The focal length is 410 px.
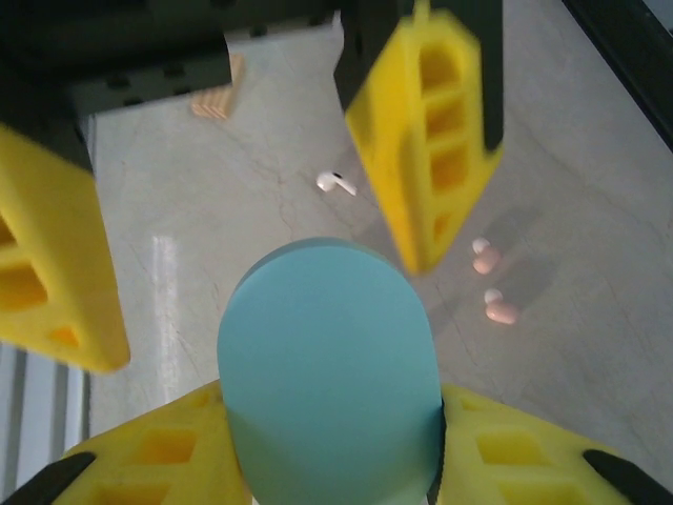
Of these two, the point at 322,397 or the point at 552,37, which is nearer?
the point at 322,397

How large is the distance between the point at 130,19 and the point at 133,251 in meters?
0.25

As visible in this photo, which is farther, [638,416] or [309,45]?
[309,45]

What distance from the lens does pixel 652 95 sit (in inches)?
13.63

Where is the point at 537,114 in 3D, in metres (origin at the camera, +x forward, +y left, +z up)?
(0.356, -0.179, 0.121)

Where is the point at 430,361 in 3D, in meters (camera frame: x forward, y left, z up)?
(0.075, -0.018, -0.019)

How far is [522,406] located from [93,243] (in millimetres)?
279

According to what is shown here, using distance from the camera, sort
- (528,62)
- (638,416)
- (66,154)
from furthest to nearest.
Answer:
1. (528,62)
2. (638,416)
3. (66,154)

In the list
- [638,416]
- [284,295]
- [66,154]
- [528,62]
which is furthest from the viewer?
[528,62]

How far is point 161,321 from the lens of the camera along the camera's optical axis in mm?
299

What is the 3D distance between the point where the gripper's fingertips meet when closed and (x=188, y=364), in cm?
22.5

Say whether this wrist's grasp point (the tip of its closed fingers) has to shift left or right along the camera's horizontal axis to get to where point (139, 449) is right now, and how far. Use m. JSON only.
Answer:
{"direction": "left", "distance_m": 0.032}

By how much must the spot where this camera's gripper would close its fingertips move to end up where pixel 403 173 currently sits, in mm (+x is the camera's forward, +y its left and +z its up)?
(9, -16, 55)

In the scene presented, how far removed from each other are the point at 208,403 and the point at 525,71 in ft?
1.32

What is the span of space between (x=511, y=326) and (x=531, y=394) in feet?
0.15

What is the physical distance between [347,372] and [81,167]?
3.35 inches

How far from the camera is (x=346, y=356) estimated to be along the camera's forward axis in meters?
0.07

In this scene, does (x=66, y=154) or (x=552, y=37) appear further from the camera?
(x=552, y=37)

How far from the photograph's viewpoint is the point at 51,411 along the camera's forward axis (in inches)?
10.92

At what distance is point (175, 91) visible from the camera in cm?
12.6

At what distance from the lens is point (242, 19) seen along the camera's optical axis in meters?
0.11

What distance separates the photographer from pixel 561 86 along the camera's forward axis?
36.5cm

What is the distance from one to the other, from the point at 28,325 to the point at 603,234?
0.36 metres

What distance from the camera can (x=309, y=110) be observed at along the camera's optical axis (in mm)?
358

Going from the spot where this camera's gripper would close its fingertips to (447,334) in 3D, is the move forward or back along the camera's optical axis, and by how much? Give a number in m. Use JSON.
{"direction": "forward", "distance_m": 0.202}

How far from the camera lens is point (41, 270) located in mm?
82

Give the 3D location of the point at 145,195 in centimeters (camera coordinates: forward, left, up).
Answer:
(33.3, 15.0, 4.7)
